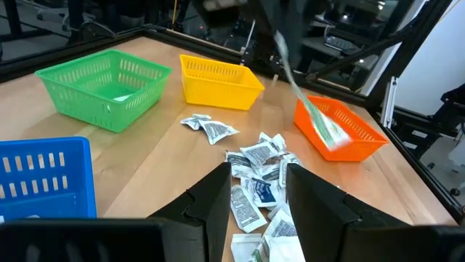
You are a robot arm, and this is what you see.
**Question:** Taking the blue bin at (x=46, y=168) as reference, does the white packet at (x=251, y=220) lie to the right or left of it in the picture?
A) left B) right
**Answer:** B) right

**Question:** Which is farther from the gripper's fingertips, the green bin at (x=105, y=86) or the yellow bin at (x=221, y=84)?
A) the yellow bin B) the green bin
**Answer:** B) the green bin

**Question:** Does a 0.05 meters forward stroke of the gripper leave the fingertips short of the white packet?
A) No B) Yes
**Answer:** B) Yes

